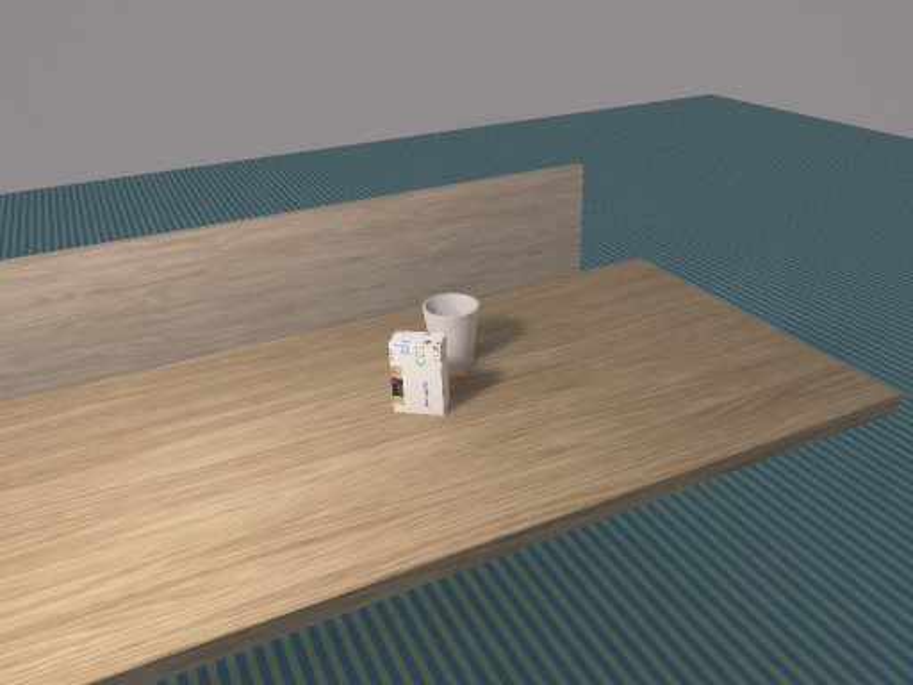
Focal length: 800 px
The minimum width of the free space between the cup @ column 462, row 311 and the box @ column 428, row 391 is 0.074 metres.
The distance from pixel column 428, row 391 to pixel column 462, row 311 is 0.186 metres.
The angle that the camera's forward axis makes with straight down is 63°.
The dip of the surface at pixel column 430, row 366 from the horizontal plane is 90°.
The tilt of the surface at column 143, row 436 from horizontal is 0°.
